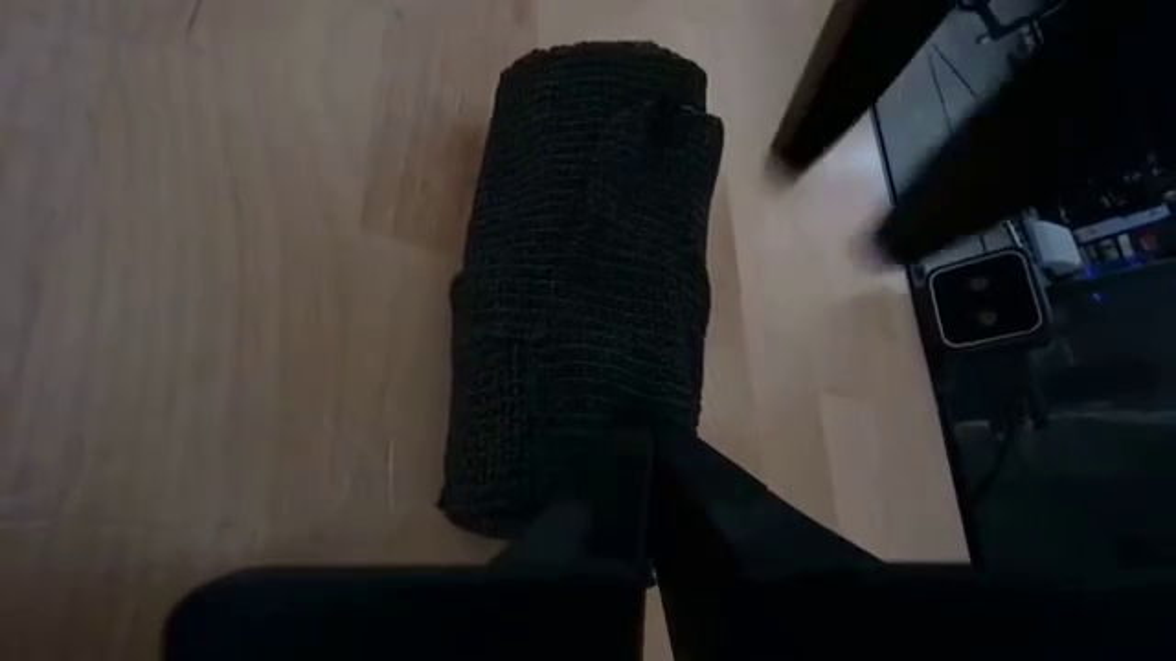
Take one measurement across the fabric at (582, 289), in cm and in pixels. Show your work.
Real span ~ 5.2 cm
Endpoints: (457, 280), (708, 300)
Apparent span = sqrt((708 - 457)**2 + (300 - 280)**2) = 252 px
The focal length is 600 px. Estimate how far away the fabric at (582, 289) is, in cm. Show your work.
Depth = focal length * real span / apparent span = 600 * 5.2 / 252 = 12.4 cm
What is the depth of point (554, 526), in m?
0.064
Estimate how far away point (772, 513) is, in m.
0.067
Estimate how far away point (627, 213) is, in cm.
11.8
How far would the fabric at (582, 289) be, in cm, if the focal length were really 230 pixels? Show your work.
Depth = focal length * real span / apparent span = 230 * 5.2 / 252 = 4.7 cm
